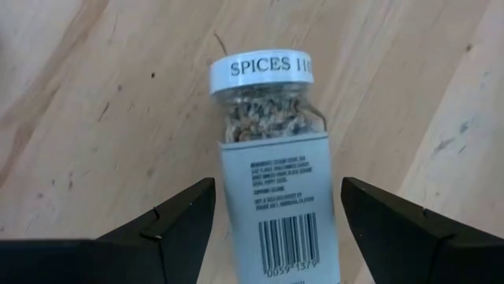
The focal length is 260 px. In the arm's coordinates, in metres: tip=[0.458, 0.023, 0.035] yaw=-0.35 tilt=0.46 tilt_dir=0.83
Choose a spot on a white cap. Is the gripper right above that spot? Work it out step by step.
White cap: pixel (270, 65)
Going straight down, the gripper lands at: (277, 186)
Error right in the image ≈ -0.009 m
Error up in the image ≈ 0.045 m
Image right, in the arm's axes = (cos(yaw), sin(yaw)) = (cos(-0.35), sin(-0.35)) = (0.939, -0.343)
Image up, in the arm's axes = (-sin(yaw), cos(yaw)) = (0.343, 0.939)
Move = error right × image right + error up × image up = -0.009 × (0.939, -0.343) + 0.045 × (0.343, 0.939) = (0.007, 0.045) m
Goal = tip + move = (0.458, 0.023) + (0.007, 0.045) = (0.465, 0.068) m
Distance to move = √(0.007² + 0.045²) = 0.046 m
Lined up (within 0.02 m)? 0.046 ≥ 0.02, so no
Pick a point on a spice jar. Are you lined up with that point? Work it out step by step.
Spice jar: pixel (261, 80)
Going straight down, the gripper lands at: (277, 186)
Error right in the image ≈ -0.011 m
Error up in the image ≈ 0.040 m
Image right, in the arm's axes = (cos(yaw), sin(yaw)) = (cos(-0.35), sin(-0.35)) = (0.939, -0.343)
Image up, in the arm's axes = (-sin(yaw), cos(yaw)) = (0.343, 0.939)
Move = error right × image right + error up × image up = -0.011 × (0.939, -0.343) + 0.040 × (0.343, 0.939) = (0.003, 0.041) m
Goal = tip + move = (0.458, 0.023) + (0.003, 0.041) = (0.461, 0.064) m
Distance to move = √(0.003² + 0.041²) = 0.041 m
Lined up (within 0.02 m)? 0.041 ≥ 0.02, so no
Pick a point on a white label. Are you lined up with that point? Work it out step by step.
White label: pixel (277, 169)
Going straight down, the gripper lands at: (277, 186)
Error right in the image ≈ -0.005 m
Error up in the image ≈ 0.009 m
Image right, in the arm's axes = (cos(yaw), sin(yaw)) = (cos(-0.35), sin(-0.35)) = (0.939, -0.343)
Image up, in the arm's axes = (-sin(yaw), cos(yaw)) = (0.343, 0.939)
Move = error right × image right + error up × image up = -0.005 × (0.939, -0.343) + 0.009 × (0.343, 0.939) = (-0.002, 0.010) m
Goal = tip + move = (0.458, 0.023) + (-0.002, 0.010) = (0.456, 0.033) m
Distance to move = √((-0.002)² + 0.010²) = 0.010 m
Lined up (within 0.02 m)? 0.010 < 0.02, so yes
